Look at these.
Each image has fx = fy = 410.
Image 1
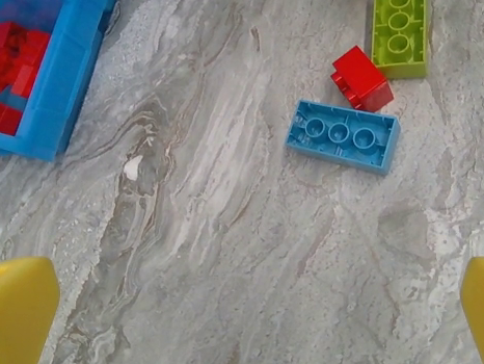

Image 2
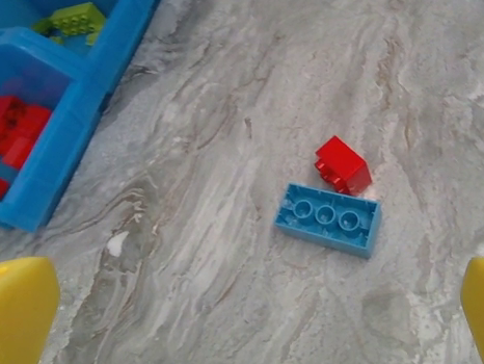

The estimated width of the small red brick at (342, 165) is 3 centimetres.
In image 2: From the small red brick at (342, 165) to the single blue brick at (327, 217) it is 4 centimetres.
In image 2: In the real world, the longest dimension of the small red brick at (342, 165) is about 4 centimetres.
